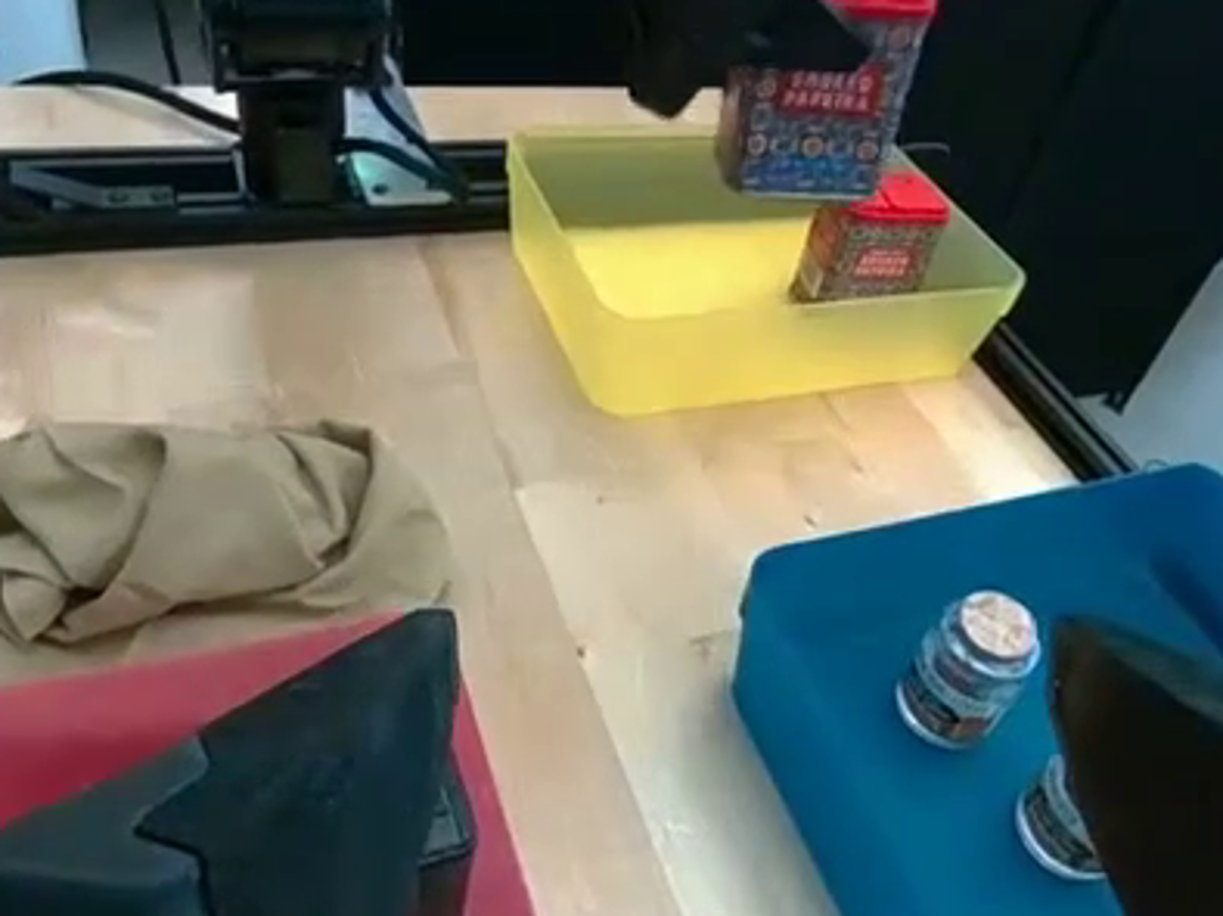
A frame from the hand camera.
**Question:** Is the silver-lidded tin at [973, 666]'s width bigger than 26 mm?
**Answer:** Yes

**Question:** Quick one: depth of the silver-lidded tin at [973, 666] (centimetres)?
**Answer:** About 37.3 cm

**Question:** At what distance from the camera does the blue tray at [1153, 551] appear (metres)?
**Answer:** About 0.484 m

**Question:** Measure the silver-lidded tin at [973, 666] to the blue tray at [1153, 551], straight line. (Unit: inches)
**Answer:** About 6.7 in

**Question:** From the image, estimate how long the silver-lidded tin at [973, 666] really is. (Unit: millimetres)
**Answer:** About 65 mm

